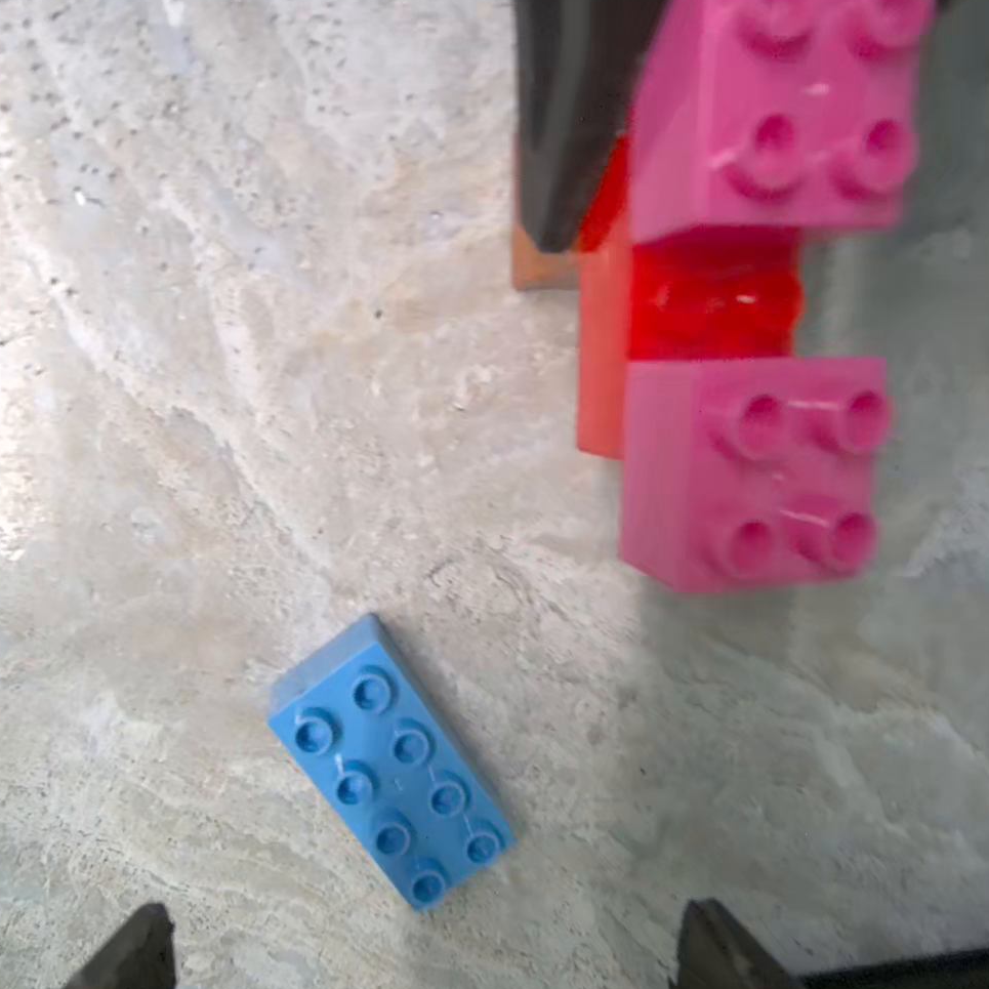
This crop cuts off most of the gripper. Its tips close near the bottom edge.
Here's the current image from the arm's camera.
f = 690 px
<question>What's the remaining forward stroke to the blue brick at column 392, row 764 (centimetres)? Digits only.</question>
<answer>6.1</answer>
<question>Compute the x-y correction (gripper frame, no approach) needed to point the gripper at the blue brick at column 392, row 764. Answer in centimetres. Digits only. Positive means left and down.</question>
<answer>0.6, 2.8</answer>
